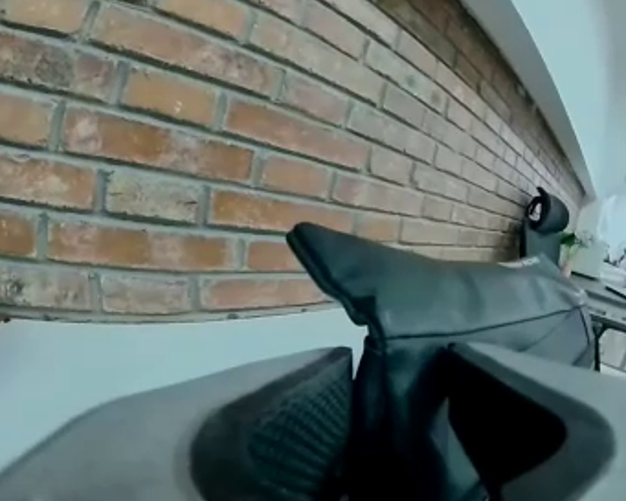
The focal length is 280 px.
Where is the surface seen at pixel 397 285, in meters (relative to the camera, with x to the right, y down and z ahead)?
(0.034, 0.015, 0.112)

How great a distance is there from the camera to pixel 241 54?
0.307 metres

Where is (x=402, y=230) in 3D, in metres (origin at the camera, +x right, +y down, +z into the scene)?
(0.182, -0.040, 0.547)

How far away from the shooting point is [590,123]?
31.99 inches

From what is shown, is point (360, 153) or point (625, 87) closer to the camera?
point (360, 153)

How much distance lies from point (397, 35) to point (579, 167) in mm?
1545

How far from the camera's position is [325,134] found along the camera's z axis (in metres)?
0.399

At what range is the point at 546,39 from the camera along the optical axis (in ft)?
1.329

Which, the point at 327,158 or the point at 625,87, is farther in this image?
the point at 625,87

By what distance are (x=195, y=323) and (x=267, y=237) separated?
0.510ft

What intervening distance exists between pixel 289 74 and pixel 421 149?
305mm

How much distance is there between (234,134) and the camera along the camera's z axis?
0.341m

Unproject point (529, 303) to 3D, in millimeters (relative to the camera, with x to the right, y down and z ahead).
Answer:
(132, 39, 139)

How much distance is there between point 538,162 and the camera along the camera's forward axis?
86.8 centimetres

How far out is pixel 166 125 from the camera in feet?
0.990

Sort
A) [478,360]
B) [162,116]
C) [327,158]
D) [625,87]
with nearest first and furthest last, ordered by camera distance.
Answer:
[478,360] < [162,116] < [327,158] < [625,87]

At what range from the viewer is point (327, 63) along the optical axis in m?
0.360

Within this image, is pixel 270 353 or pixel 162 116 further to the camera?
pixel 270 353

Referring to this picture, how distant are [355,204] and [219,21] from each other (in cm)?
33.4

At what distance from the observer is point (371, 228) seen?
1.643 feet

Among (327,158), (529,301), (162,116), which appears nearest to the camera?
(529,301)

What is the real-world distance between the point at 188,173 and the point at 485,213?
2.527 feet

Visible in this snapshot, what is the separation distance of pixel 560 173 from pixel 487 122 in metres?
1.025
